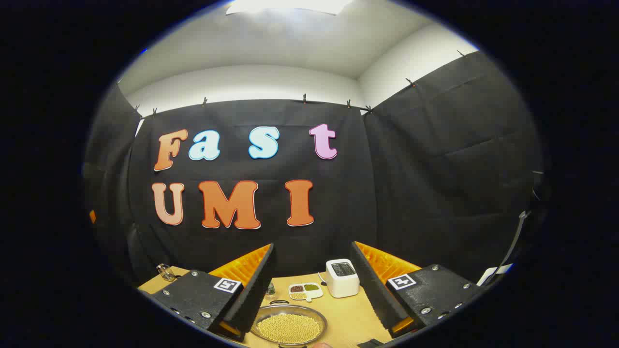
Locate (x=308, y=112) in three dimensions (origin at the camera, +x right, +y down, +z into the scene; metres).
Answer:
(-0.014, -0.525, 1.011)

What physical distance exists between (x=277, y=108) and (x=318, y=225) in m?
0.911

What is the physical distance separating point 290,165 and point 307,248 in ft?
1.850

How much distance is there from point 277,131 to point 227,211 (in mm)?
609

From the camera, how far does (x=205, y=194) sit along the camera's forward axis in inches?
26.36

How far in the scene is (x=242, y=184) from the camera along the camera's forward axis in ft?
2.494

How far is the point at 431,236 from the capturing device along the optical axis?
564mm

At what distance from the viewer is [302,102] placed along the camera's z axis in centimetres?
101.9

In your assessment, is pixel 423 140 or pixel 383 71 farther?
pixel 383 71

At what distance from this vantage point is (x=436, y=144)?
60.3cm

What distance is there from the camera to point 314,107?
1.037 metres

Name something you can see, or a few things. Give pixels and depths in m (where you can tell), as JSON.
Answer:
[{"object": "white box-shaped appliance", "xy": [342, 277], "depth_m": 0.458}, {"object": "wooden table", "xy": [343, 314]}, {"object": "pot", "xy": [289, 327]}, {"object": "little bottle", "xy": [270, 289]}]

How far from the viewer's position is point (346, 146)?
41.14 inches

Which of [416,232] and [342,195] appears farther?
[342,195]

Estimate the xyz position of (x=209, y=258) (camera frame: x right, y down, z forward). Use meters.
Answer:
(-0.574, 0.523, 0.623)

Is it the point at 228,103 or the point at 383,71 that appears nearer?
the point at 228,103

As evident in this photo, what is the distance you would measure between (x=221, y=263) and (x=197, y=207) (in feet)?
1.269

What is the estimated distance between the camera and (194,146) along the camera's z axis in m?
0.718
